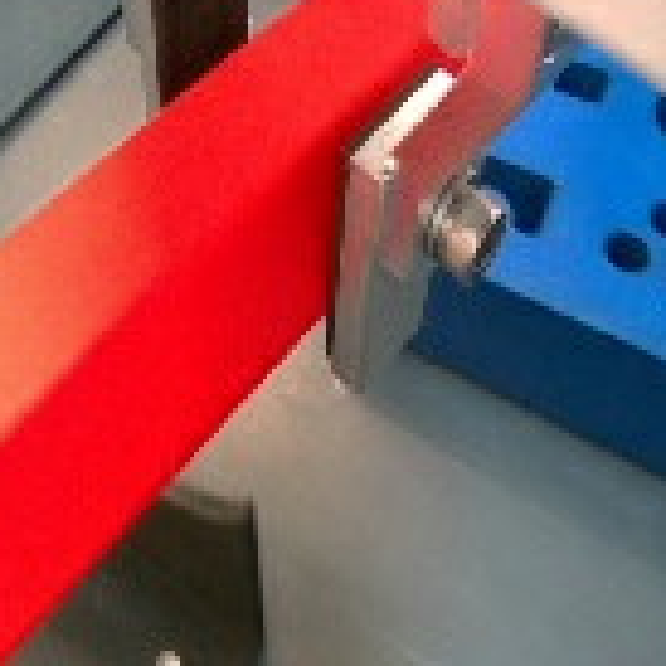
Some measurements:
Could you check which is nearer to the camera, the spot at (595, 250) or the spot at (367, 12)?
spot at (367, 12)
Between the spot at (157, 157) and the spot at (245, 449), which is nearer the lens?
spot at (157, 157)
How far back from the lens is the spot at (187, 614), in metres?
0.287
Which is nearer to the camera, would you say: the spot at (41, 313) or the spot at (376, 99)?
spot at (41, 313)
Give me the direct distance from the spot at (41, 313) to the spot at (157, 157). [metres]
0.030
